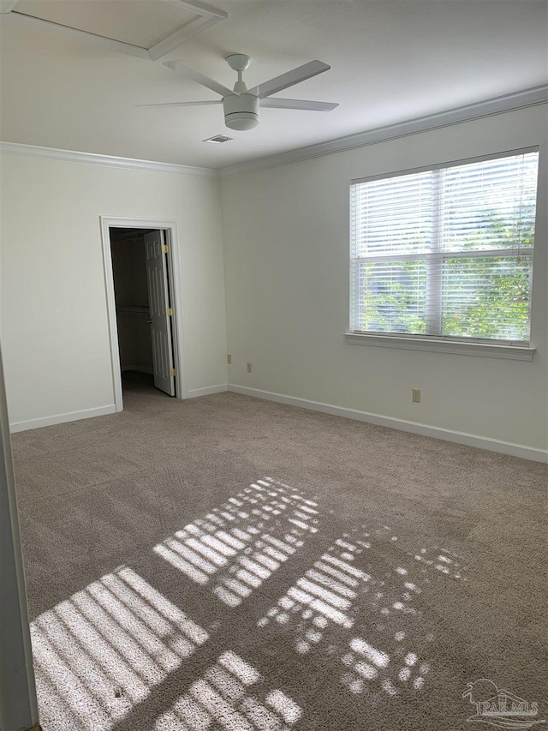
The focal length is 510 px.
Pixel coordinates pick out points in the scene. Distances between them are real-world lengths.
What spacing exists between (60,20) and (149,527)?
104 inches

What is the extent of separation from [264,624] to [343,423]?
2.93m

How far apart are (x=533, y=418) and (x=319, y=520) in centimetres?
191

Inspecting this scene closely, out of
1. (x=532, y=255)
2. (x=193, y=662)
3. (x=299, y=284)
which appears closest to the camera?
(x=193, y=662)

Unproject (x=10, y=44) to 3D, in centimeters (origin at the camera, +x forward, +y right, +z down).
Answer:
(258, -132, -161)

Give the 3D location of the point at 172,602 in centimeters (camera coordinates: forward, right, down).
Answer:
(234, -46, 108)

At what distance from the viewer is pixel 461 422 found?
4.28 meters

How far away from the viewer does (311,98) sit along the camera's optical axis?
3.53 meters

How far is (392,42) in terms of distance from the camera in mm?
2672

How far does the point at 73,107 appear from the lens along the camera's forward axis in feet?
11.8

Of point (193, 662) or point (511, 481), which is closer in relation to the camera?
point (193, 662)

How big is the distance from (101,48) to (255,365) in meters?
3.92

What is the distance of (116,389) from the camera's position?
5.55m

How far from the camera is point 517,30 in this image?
8.50 feet

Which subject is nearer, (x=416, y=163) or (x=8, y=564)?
(x=8, y=564)

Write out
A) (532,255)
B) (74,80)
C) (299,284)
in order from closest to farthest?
(74,80) → (532,255) → (299,284)

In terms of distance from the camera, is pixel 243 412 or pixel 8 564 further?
pixel 243 412

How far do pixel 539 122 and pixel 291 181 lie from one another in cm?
240

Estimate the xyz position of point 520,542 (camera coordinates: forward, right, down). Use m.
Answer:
(2.78, 1.33, 0.95)

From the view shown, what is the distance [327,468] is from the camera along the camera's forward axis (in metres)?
3.88

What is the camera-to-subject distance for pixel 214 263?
6246 millimetres

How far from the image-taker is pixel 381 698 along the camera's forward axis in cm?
179

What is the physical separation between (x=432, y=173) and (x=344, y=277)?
3.95 ft
